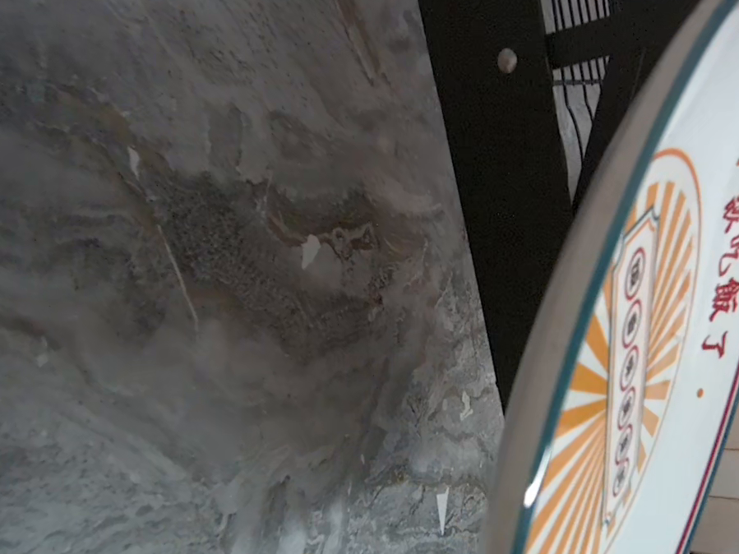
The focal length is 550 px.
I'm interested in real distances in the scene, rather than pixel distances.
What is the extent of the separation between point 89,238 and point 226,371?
50 millimetres

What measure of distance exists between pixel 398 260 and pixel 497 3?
10.2cm

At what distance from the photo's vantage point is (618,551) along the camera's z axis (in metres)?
0.143

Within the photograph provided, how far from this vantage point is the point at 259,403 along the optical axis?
191 millimetres

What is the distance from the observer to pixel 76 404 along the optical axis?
0.504 ft

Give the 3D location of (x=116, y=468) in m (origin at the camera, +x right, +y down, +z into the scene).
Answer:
(-0.064, 0.048, 0.158)

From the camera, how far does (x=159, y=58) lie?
18.0cm

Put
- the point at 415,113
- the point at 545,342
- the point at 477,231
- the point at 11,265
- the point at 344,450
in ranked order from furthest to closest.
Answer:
the point at 415,113 → the point at 477,231 → the point at 344,450 → the point at 11,265 → the point at 545,342

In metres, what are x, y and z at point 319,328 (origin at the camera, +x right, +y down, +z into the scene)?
(-0.016, 0.019, 0.211)

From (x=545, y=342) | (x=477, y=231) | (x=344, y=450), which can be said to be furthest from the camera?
(x=477, y=231)

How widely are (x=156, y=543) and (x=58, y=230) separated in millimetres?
81

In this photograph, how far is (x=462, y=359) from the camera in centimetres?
27.7

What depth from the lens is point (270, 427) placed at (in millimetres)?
193

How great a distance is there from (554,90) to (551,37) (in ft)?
0.058

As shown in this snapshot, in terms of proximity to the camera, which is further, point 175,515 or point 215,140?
point 215,140

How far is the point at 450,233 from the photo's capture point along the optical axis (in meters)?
0.278

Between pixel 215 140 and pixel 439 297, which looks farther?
pixel 439 297

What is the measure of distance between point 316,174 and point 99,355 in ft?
0.310

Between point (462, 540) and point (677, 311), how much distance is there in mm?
170

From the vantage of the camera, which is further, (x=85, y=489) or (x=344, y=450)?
(x=344, y=450)

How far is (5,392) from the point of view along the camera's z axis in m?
0.144

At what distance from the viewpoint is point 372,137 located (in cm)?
24.2

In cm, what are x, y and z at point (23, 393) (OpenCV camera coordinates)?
(-7.8, 2.6, 14.6)
